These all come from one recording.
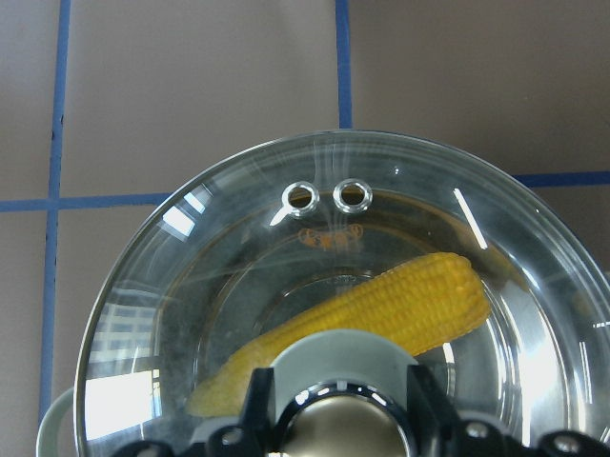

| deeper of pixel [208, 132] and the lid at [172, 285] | pixel [208, 132] |
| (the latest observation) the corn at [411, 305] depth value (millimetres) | 233 |
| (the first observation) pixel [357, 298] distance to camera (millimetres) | 242 |
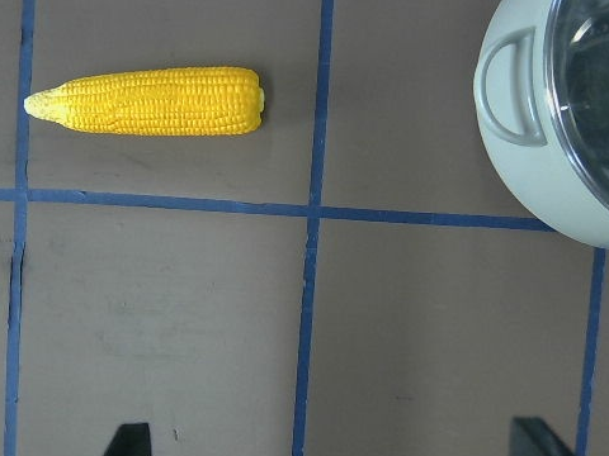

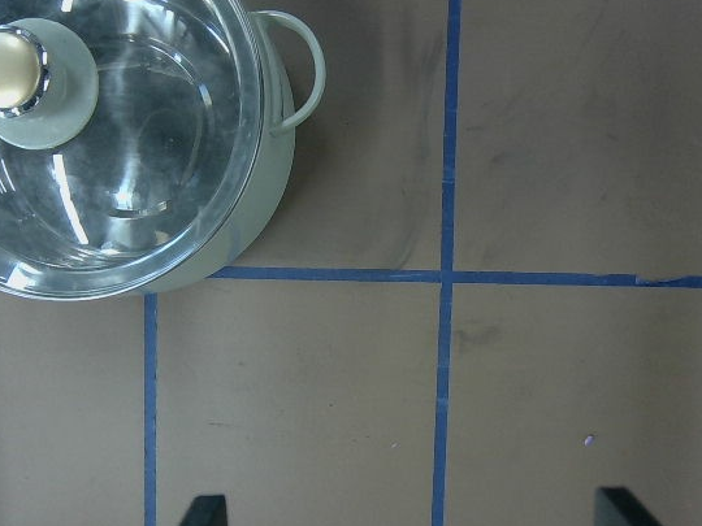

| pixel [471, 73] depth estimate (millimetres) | 479 |
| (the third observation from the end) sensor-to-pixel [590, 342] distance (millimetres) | 200 |
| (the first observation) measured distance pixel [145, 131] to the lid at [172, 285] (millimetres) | 187 |
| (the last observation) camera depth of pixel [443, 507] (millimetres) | 497 |
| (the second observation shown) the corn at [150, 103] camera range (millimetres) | 428 |
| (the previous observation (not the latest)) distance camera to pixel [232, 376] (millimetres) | 488 |
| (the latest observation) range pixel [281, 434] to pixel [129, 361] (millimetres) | 141 |
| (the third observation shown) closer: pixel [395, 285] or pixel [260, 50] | pixel [260, 50] |
